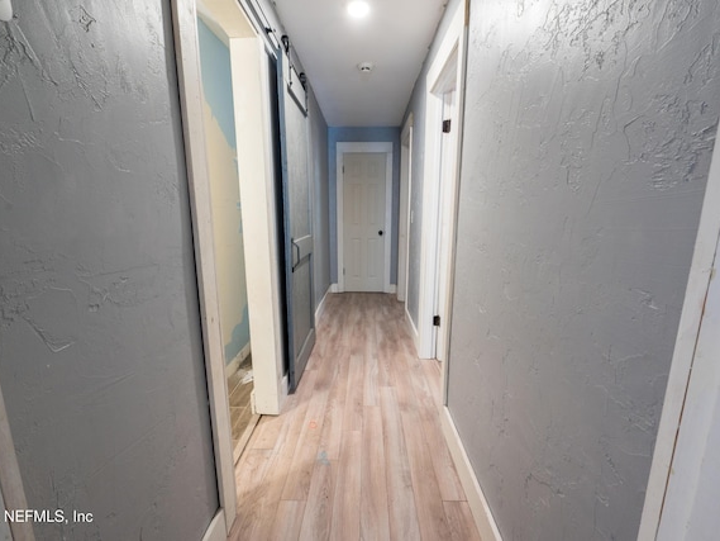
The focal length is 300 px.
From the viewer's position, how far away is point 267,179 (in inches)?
62.1

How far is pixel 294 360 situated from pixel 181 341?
118 centimetres

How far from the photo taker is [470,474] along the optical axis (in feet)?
4.10

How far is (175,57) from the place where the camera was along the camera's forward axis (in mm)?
824

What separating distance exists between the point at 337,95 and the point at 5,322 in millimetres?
3275

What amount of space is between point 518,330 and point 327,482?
43.3 inches

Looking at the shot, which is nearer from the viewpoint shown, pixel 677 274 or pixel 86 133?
pixel 677 274

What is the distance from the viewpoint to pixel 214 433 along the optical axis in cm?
103

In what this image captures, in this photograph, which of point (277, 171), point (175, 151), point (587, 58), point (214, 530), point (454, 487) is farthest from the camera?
point (277, 171)

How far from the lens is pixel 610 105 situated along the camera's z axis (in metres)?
0.55

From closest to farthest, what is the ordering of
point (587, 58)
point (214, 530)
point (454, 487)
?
point (587, 58), point (214, 530), point (454, 487)

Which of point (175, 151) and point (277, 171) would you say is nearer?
point (175, 151)

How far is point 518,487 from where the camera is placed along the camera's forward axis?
0.88m

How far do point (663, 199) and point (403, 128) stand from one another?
12.9 ft

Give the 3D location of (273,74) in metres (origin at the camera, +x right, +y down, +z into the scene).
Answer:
(-0.48, -1.10, 1.70)

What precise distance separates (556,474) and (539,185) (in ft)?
2.28

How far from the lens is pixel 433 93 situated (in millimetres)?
2134

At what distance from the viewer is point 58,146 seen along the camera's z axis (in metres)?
0.52

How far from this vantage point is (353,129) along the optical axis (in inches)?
169

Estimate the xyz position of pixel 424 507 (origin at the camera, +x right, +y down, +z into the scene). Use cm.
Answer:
(26, 97, 125)

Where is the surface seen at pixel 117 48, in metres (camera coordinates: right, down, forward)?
(-0.51, -0.46, 0.63)

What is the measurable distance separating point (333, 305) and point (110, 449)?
3396 mm

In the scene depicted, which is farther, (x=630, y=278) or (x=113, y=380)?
(x=113, y=380)
